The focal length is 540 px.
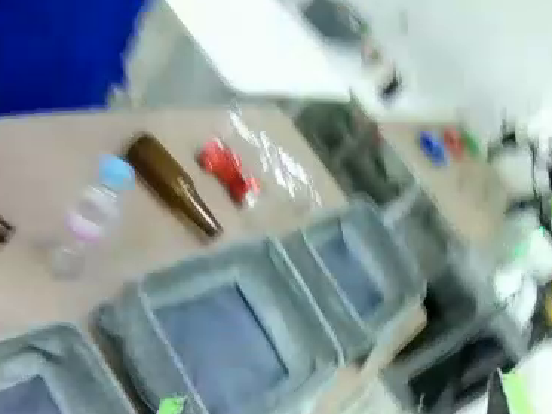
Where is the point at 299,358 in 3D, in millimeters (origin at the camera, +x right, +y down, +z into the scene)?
(36, 223, 774)

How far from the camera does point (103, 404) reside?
0.503 m

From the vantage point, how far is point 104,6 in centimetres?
70.9

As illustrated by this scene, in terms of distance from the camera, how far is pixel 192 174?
2.855 ft

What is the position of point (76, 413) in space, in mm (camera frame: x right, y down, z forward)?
(-205, 211, 499)

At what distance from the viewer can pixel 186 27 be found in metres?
1.011

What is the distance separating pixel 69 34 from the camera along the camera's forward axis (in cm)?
70.3

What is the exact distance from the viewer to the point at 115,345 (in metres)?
0.590

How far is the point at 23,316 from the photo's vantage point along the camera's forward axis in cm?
53.3

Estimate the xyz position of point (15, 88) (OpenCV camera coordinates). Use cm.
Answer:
(-37.2, -17.9, 70.3)

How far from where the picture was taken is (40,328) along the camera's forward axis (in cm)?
48.7

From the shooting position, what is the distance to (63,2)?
0.655 meters
